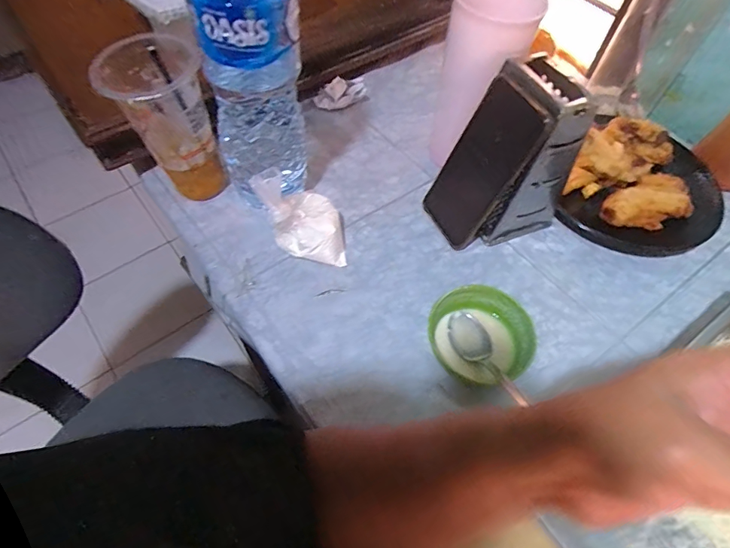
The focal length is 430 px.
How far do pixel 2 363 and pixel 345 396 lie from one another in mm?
573

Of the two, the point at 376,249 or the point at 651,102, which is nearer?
the point at 376,249

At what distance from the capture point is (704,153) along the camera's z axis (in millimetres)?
548

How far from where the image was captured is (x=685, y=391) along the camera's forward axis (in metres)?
0.172

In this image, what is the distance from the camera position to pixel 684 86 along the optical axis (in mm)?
575

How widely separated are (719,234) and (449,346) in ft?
1.232

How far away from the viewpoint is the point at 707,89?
1.832 feet

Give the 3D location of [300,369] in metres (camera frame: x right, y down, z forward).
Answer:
(-0.060, 0.089, 0.402)

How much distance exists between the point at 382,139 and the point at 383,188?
8.9cm

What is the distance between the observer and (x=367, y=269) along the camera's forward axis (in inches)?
18.43

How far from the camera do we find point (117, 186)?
1.435 m

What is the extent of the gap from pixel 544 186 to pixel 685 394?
0.306 metres

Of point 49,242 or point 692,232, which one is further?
point 49,242

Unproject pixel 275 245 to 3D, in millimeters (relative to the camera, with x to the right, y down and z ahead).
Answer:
(-98, -32, 472)

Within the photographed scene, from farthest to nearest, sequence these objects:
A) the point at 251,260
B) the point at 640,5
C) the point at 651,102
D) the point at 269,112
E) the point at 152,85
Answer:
the point at 651,102 → the point at 640,5 → the point at 251,260 → the point at 269,112 → the point at 152,85

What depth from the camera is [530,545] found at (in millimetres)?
324

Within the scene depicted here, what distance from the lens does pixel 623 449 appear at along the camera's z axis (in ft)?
0.540

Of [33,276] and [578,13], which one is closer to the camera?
[33,276]

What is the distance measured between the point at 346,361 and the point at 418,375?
0.069m

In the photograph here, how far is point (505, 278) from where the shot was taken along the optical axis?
0.468 meters

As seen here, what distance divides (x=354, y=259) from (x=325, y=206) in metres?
0.065

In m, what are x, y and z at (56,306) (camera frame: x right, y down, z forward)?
(-0.463, 0.049, 0.649)

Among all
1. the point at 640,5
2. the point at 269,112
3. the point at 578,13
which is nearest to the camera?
the point at 269,112
